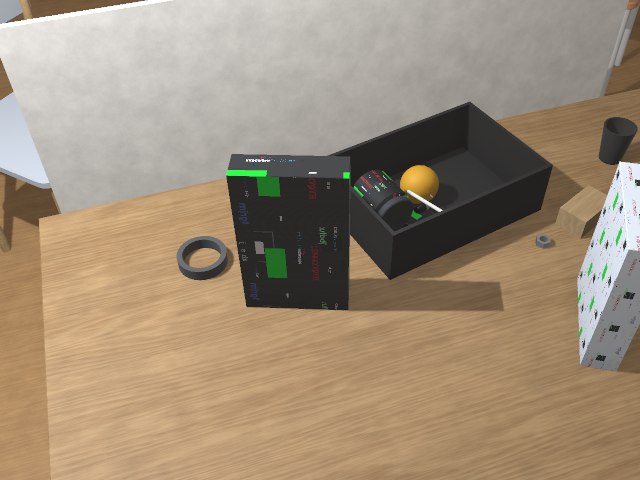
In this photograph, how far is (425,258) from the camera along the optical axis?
4.426ft

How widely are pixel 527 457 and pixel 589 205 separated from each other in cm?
56.6

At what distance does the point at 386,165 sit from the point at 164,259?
51.3 cm

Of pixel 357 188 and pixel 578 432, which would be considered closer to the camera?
pixel 578 432

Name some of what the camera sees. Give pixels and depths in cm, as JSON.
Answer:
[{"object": "cup", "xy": [616, 139], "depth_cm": 150.1}, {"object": "jar", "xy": [385, 198], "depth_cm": 131.4}]

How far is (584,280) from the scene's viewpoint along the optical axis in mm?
1256

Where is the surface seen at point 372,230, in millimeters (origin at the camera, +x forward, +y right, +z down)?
(1318, 99, -18)

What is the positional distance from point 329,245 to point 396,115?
3.063 feet

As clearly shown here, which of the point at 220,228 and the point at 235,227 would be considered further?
the point at 220,228

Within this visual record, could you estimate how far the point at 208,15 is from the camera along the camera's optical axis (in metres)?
1.620

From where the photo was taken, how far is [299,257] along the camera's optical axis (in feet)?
3.900

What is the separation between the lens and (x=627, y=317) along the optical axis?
42.54 inches

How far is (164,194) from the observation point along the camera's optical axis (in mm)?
1523

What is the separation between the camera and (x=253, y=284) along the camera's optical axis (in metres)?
1.247

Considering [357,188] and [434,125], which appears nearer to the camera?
[357,188]

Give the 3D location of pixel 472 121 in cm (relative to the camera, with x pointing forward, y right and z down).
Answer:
(154.2, 33.7, -26.2)

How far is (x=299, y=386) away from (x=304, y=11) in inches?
37.48

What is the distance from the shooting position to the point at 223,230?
1.439 metres
